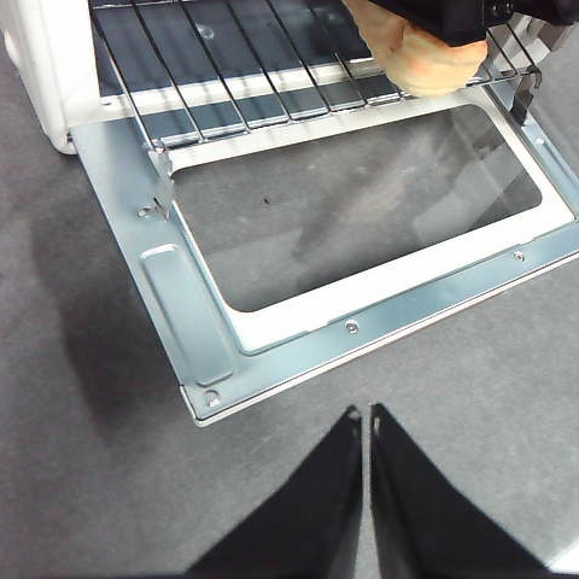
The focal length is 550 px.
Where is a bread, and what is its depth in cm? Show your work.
Position in the image: (419, 60)
Edges: (395, 84), (415, 25)
Size in the image = √((415 − 395)² + (84 − 25)²) = 62 px
Physical size ≈ 3.4 cm
Depth = focal length × physical size / size in the image = 550 × 3.4 / 62 = 30.2 cm
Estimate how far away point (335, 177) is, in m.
0.362
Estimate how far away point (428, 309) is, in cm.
29.3
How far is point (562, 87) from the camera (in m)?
0.491
